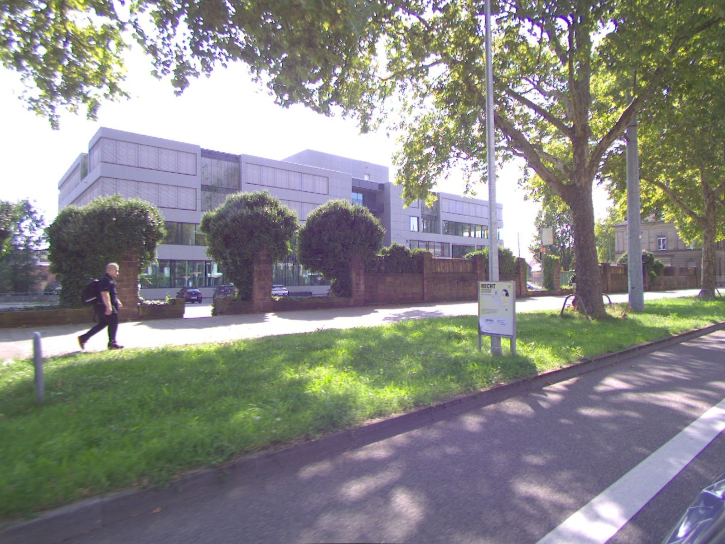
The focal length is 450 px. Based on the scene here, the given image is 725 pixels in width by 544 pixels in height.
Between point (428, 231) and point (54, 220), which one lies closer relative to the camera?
point (54, 220)

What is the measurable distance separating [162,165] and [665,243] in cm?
7040

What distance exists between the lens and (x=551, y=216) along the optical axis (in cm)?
6089

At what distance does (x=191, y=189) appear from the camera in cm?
4922

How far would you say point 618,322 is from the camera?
1213 cm

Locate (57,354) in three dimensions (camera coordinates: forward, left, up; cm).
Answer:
(711, 486, -127)

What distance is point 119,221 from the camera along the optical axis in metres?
13.5

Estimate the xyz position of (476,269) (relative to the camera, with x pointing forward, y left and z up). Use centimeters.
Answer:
(2589, -650, 16)

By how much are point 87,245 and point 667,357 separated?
14.6 metres

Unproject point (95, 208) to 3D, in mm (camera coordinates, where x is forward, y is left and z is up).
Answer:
(13049, 7830, 1781)

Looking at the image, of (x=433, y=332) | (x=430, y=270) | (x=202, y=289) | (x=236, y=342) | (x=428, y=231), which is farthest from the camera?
(x=428, y=231)

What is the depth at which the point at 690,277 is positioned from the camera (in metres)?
53.3

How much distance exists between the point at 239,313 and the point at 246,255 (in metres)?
2.15

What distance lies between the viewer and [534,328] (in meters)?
10.4

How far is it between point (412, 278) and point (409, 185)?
15.2 feet

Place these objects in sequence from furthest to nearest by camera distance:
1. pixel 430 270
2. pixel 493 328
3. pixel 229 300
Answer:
1. pixel 430 270
2. pixel 229 300
3. pixel 493 328

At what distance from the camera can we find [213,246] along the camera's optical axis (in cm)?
1706

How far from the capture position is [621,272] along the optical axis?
40304mm

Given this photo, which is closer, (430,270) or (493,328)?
(493,328)

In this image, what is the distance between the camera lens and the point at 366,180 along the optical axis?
223 ft

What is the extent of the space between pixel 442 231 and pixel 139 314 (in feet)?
221

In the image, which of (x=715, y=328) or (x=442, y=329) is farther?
(x=715, y=328)

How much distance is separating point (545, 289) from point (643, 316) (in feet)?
56.5
